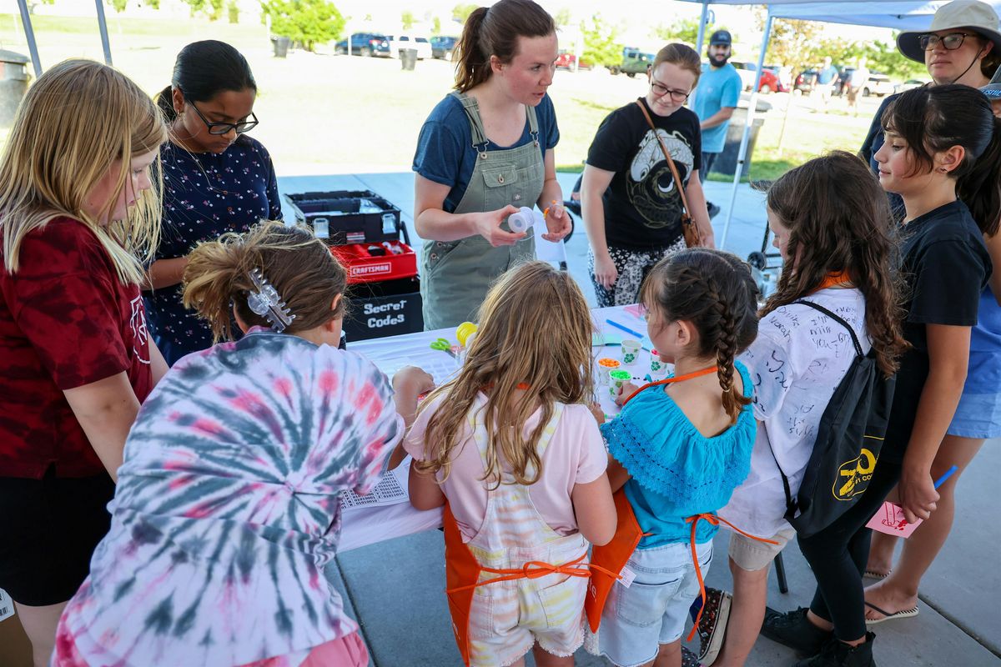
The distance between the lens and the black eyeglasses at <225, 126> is 184 cm.
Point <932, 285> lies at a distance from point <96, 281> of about 152 cm.
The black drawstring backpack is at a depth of 167 cm.
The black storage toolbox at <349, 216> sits 276 cm from the camera.
